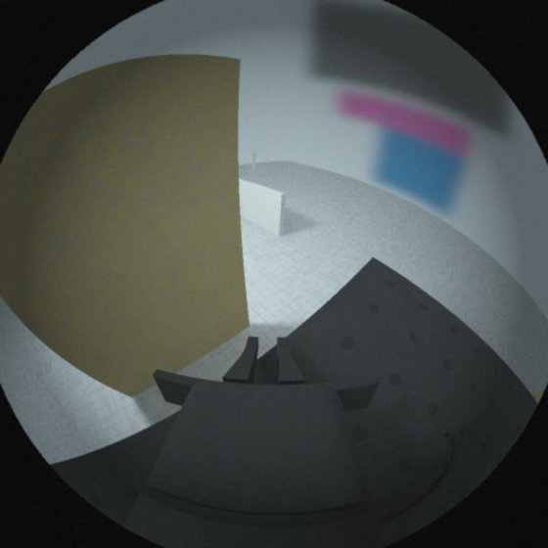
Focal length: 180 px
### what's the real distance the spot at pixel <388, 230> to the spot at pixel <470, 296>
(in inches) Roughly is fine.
approx. 47in

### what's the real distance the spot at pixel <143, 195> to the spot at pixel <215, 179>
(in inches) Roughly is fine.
approx. 7in

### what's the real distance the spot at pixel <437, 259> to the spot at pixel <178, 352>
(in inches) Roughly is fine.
approx. 92in

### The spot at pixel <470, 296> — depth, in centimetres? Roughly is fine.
approx. 102cm

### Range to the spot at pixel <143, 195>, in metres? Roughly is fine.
approx. 0.27m

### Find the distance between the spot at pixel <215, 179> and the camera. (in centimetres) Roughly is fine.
approx. 37cm

